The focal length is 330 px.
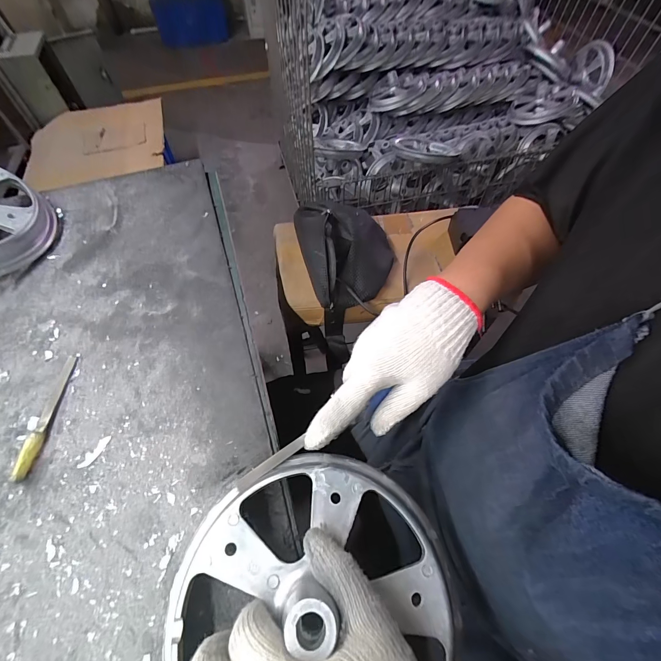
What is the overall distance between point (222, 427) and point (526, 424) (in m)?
0.266

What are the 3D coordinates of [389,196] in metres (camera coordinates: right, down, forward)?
(0.192, -0.435, 1.073)

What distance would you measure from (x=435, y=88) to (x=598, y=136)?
1.137 m

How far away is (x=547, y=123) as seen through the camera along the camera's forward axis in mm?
1120

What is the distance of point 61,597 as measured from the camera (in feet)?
0.834

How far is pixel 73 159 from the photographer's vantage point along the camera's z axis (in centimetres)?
128.1

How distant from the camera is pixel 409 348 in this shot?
0.282 metres

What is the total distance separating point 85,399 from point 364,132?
125.3cm

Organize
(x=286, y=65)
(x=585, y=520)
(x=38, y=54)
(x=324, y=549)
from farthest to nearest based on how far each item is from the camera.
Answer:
(x=38, y=54), (x=286, y=65), (x=324, y=549), (x=585, y=520)

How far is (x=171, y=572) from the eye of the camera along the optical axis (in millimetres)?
263

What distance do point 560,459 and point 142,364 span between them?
1.237 feet

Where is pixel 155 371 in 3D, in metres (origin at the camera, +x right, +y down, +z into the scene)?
(-0.188, 0.044, 0.353)

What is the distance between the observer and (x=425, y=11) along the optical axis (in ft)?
4.185

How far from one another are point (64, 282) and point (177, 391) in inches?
8.97

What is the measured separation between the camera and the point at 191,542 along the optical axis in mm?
274

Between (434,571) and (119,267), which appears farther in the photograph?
(119,267)

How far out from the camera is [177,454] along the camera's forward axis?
1.018ft

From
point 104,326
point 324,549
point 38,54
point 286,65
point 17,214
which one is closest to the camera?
point 324,549

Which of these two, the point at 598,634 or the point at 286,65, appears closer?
the point at 598,634

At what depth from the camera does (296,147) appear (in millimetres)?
1347

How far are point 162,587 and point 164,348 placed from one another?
21.8cm

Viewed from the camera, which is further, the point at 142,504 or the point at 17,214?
the point at 17,214

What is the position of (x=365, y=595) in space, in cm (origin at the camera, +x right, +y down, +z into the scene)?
(2.2, 16.6, 20.6)
